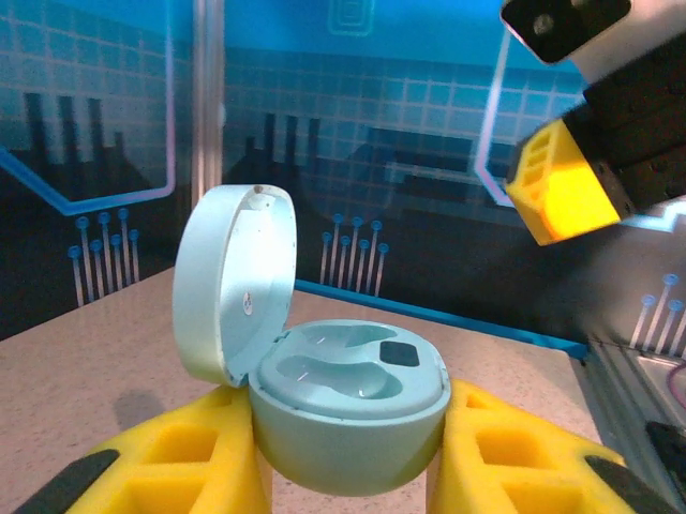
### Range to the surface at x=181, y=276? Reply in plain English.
Looks like 6.5 centimeters.

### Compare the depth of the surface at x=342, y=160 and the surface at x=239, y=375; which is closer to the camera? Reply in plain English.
Looks like the surface at x=239, y=375.

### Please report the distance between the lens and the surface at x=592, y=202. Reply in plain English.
Around 19.0 centimeters.

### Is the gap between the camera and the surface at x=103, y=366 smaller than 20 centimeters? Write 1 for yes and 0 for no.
0

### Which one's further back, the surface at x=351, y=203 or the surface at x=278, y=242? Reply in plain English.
The farther one is the surface at x=351, y=203.

